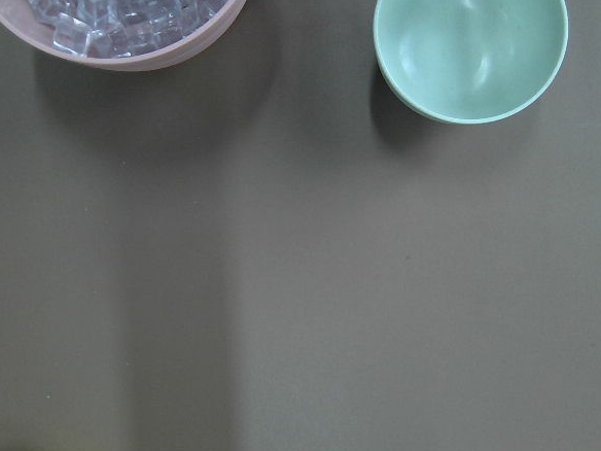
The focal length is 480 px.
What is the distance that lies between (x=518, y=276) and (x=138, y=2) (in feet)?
1.160

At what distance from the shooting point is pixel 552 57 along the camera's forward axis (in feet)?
1.099

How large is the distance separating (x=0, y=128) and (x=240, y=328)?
259 millimetres

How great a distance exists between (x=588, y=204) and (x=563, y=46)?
0.129m

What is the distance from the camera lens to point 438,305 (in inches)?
15.16

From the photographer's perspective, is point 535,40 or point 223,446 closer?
point 535,40

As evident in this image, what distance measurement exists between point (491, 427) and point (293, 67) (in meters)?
0.331

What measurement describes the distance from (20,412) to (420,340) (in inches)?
13.15

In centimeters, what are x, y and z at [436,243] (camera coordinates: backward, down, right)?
(-38.5, 1.4, 11.0)

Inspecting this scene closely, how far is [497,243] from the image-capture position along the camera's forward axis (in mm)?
385

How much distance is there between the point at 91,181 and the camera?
38.8 cm

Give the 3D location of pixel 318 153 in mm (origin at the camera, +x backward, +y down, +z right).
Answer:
(-386, -58, 15)

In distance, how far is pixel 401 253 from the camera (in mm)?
385

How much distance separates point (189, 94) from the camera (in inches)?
15.25

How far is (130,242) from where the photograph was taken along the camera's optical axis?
38.8 centimetres

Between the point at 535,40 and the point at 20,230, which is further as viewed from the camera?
the point at 20,230

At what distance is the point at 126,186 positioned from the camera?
388mm

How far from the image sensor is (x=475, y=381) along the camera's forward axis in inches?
15.15

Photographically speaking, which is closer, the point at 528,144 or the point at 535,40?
the point at 535,40

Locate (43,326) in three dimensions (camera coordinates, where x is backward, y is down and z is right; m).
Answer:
(-0.388, 0.084, -0.212)

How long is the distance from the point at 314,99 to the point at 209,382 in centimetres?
24.6
